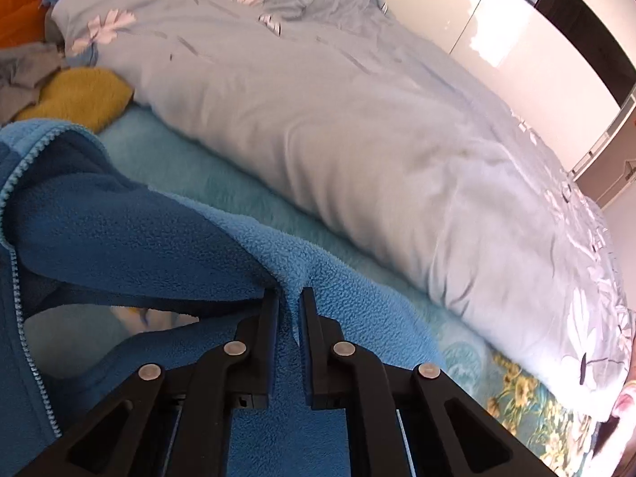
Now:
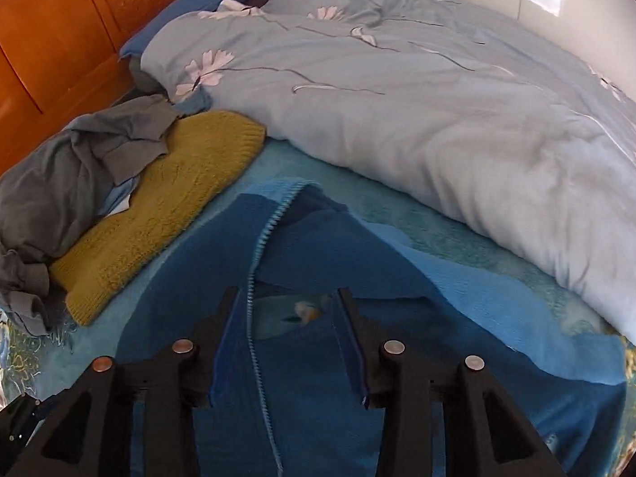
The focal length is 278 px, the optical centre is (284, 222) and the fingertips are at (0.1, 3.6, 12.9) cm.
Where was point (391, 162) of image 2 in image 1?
[244, 140]
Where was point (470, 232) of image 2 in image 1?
[323, 229]
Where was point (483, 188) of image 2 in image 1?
[344, 178]
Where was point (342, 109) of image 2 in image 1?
[209, 80]
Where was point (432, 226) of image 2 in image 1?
[278, 216]
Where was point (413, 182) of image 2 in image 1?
[263, 163]
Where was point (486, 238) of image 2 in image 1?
[342, 238]
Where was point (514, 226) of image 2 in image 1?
[379, 227]
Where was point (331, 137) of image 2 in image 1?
[189, 106]
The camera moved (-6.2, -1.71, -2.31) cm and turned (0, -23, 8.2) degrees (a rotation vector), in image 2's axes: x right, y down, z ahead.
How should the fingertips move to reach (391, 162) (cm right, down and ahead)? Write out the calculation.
In image 1: (244, 140)
Lens distortion: too large to triangulate
Depth: about 28.6 cm
Right of the camera: about 11.8 cm
Down from the camera: about -6.6 cm
Offset = (right, down, depth) - fingertips = (11.8, -6.6, 28.6) - (0.1, 3.6, 12.9) = (11.7, -10.2, 15.7) cm
Between the fingers? no
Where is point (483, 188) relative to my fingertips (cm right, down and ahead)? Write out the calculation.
In image 1: (344, 178)
Lens distortion: too large to triangulate
Depth: about 23.1 cm
Right of the camera: about 20.4 cm
Down from the camera: about -3.5 cm
Offset = (right, down, depth) - fingertips = (20.4, -3.5, 23.1) - (0.1, 3.6, 12.9) = (20.3, -7.1, 10.2) cm
Between the fingers? no
